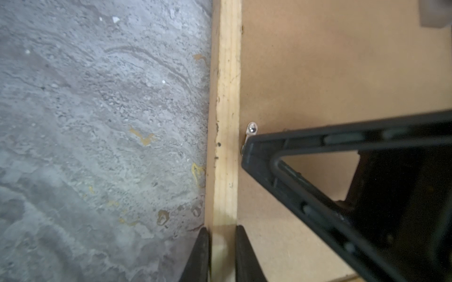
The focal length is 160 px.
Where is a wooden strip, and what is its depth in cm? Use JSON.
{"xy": [223, 146], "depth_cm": 8.5}
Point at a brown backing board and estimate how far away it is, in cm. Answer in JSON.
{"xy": [339, 62], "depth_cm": 13.3}
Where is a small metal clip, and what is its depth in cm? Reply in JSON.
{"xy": [252, 128], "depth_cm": 10.7}
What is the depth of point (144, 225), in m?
0.095
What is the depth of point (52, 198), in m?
0.082
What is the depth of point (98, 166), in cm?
8.9
